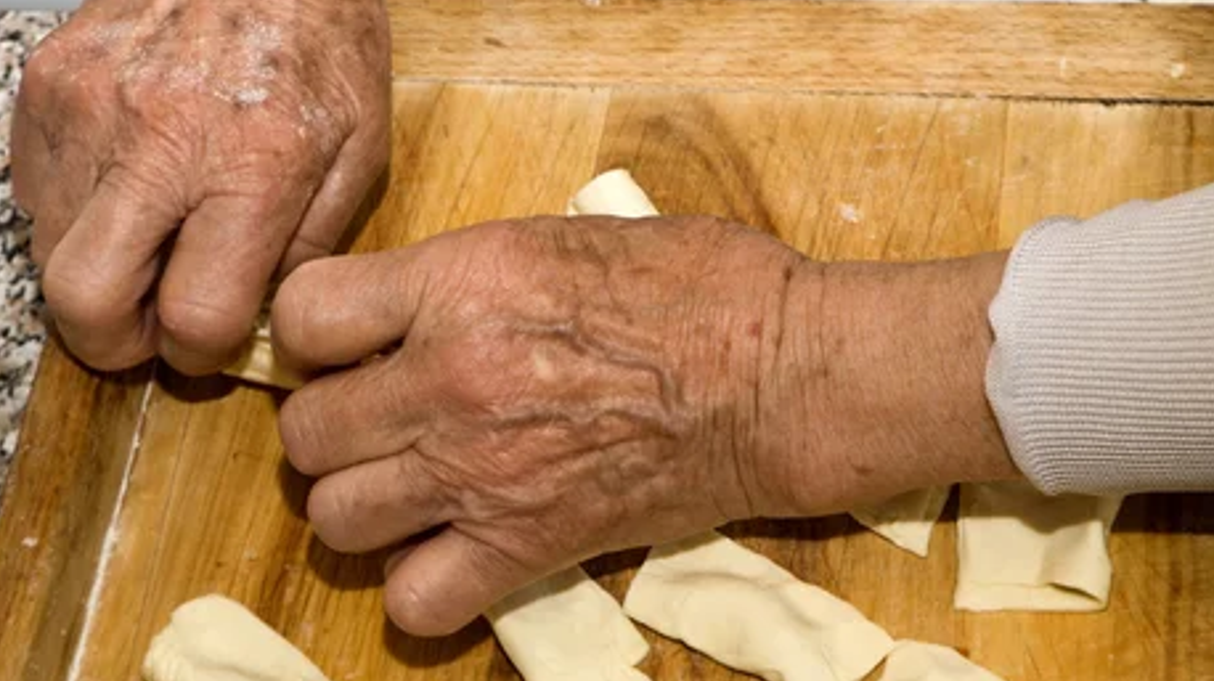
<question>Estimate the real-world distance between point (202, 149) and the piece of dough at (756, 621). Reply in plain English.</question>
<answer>They're about 17.1 cm apart.</answer>
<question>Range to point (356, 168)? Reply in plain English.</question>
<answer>About 67.1 cm.</answer>
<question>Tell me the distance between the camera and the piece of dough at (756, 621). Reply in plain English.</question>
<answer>62.2 cm from the camera.</answer>
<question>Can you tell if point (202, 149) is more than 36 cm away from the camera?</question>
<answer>yes</answer>
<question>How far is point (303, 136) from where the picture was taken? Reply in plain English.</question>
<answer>It's roughly 65.7 cm from the lens.</answer>
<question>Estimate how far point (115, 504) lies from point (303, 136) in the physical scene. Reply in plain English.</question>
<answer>Best guess: 10.6 cm.</answer>
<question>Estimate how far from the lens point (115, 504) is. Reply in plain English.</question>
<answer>68.3 cm, roughly.</answer>
